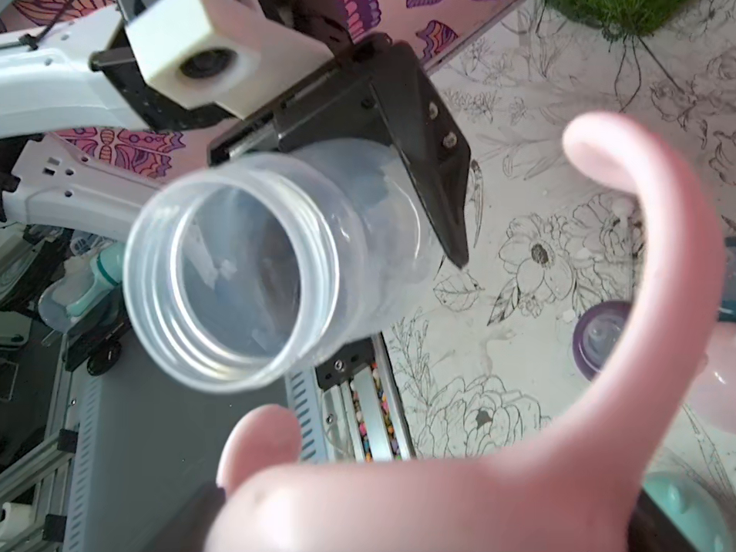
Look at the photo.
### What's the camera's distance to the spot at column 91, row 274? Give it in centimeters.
89.7 centimeters.

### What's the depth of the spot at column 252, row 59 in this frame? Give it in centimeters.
18.4 centimeters.

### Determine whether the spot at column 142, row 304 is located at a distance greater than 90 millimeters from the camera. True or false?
True.

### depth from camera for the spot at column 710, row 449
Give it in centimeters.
36.4 centimeters.

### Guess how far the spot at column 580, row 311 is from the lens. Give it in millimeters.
455 millimeters.

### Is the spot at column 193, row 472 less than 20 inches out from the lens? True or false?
False.

